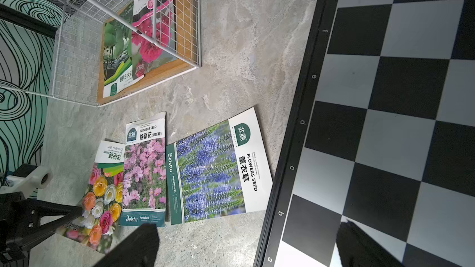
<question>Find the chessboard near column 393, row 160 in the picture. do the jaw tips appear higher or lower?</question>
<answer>lower</answer>
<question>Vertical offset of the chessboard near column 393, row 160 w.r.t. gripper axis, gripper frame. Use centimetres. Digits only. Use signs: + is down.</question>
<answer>-0.4</answer>
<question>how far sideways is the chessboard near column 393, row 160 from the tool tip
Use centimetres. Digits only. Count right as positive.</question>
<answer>+10.8</answer>
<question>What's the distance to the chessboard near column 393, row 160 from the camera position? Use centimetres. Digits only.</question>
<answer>13.8</answer>
